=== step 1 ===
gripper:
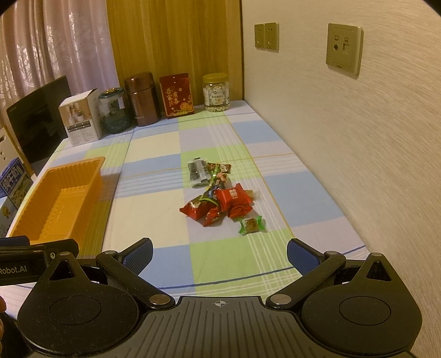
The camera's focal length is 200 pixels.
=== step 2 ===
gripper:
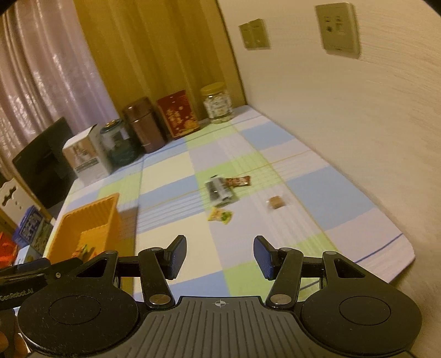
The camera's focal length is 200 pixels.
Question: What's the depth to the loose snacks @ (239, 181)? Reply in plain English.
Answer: It's roughly 44.8 centimeters from the lens.

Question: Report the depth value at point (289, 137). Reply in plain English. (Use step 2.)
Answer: It's 54.2 centimeters away.

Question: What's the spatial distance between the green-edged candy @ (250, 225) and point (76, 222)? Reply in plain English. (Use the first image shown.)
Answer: Roughly 31.7 centimeters in a straight line.

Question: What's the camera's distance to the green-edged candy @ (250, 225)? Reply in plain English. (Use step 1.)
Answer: Looks like 34.2 centimeters.

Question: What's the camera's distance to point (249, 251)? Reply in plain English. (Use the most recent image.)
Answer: Somewhere near 32.6 centimeters.

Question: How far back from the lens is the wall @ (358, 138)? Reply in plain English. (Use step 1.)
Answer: Close to 28.2 centimeters.

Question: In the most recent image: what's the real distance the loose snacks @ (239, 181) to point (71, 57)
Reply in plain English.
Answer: The distance is about 167.5 centimeters.

